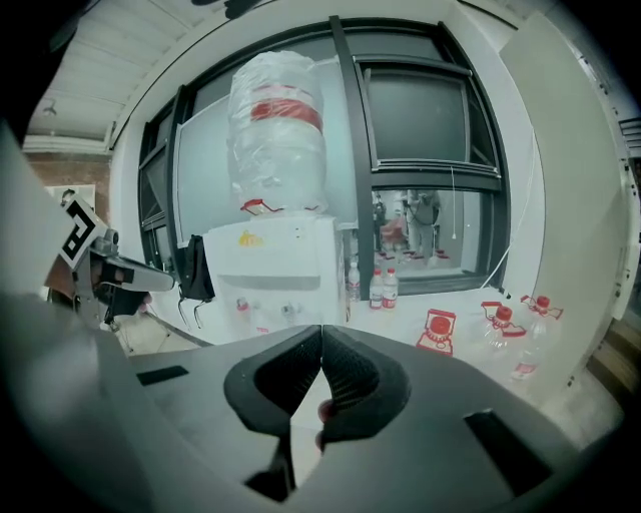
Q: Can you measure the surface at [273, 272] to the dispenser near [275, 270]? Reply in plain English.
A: roughly 0.6 centimeters
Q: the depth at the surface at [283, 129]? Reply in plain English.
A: About 25.5 centimeters from the camera.
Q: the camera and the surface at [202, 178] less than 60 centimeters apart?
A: no
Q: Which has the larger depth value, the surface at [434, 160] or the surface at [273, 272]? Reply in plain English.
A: Farther: the surface at [434, 160]
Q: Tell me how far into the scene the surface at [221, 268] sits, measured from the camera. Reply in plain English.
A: About 29.6 centimeters from the camera.
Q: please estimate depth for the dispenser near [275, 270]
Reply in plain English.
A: I'd estimate 26.8 centimeters.
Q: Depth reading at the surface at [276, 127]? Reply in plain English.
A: The depth is 24.9 centimeters.
